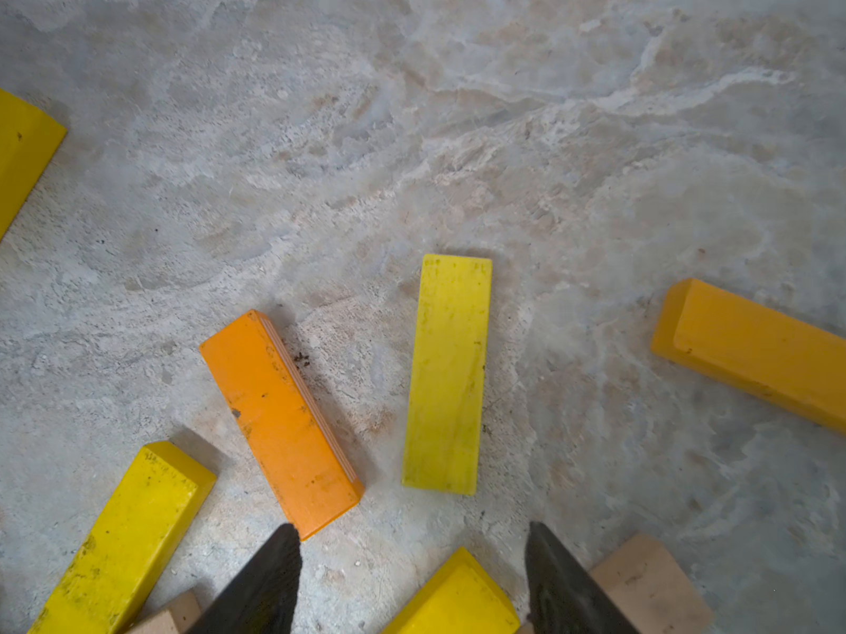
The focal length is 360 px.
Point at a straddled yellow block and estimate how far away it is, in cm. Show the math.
Position in the image: (451, 326)
Endpoints: (412, 371), (483, 377)
Size in pixels = √((483 - 412)² + (377 - 371)²) = 71 px
Real size ≈ 2.9 cm
Depth = focal length · real size / size in pixels = 360 · 2.9 / 71 = 14.7 cm
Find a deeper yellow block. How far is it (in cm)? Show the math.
Position in the image: (95, 602)
Endpoints: (91, 532), (160, 574)
Size in pixels = √((160 - 91)² + (574 - 532)²) = 81 px
Real size ≈ 3.2 cm
Depth = focal length · real size / size in pixels = 360 · 3.2 / 81 = 14.2 cm
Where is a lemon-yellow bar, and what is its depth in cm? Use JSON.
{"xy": [459, 604], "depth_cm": 13.3}
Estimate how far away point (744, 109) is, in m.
0.173
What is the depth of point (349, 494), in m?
0.143
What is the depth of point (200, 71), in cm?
19.0
